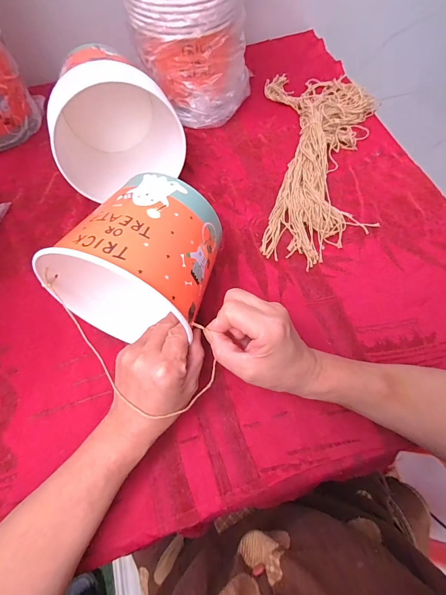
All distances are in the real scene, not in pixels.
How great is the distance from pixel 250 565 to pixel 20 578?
0.627ft

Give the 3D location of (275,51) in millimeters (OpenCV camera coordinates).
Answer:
(112, -527, 636)

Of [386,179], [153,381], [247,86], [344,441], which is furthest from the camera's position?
[247,86]

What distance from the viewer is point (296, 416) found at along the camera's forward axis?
0.324 meters

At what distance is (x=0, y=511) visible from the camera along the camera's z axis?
0.974ft

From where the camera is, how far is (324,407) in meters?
0.326

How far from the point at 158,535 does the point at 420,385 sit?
287mm

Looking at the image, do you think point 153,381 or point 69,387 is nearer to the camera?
point 153,381

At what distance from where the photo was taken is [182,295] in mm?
267

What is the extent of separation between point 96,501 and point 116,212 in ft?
0.836

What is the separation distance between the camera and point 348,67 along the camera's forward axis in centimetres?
148.9

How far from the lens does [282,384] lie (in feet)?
0.897

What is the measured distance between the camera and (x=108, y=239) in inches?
9.64

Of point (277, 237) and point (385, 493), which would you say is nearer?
point (277, 237)

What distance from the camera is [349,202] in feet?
1.488

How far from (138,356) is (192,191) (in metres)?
0.175

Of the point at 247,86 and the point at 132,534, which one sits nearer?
the point at 132,534

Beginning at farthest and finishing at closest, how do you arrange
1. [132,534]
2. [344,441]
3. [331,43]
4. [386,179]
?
1. [331,43]
2. [386,179]
3. [344,441]
4. [132,534]

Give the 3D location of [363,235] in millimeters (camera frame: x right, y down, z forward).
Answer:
(200, -88, 424)

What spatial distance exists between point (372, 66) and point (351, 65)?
3.97 inches

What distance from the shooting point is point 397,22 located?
1255mm

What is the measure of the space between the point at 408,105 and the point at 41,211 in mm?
1710

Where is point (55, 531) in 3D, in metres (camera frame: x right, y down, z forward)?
(-0.138, 0.193, 0.245)
